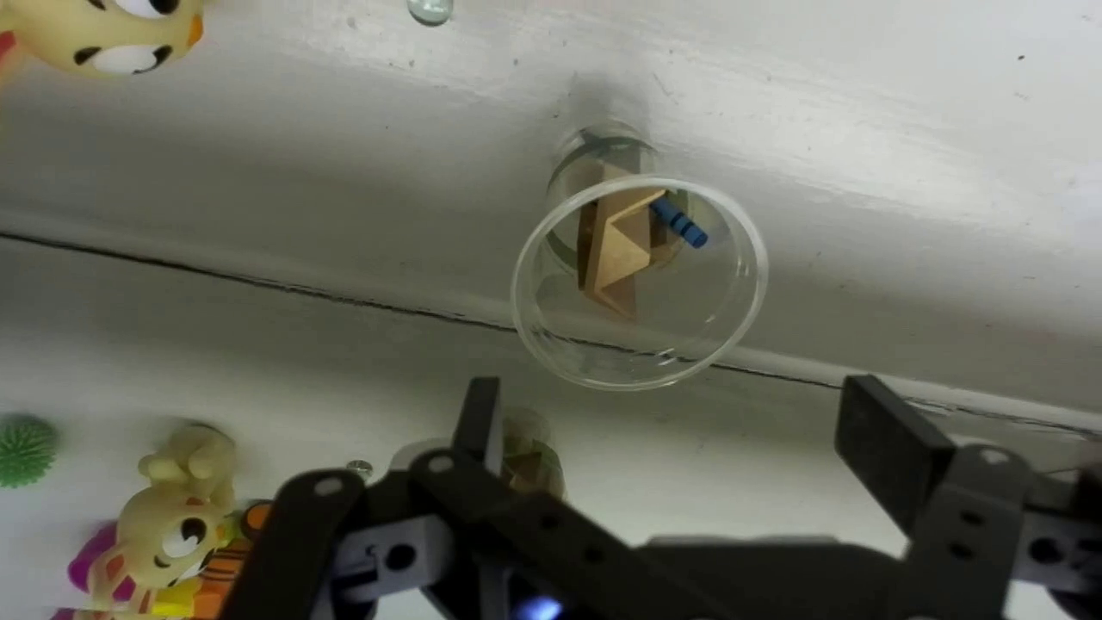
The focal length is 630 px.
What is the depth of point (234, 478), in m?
0.45
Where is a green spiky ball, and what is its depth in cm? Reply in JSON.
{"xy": [28, 436], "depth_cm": 39.7}
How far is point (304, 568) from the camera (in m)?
0.09
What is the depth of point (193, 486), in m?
0.38
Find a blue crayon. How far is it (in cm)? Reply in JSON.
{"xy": [667, 212], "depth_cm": 26.8}
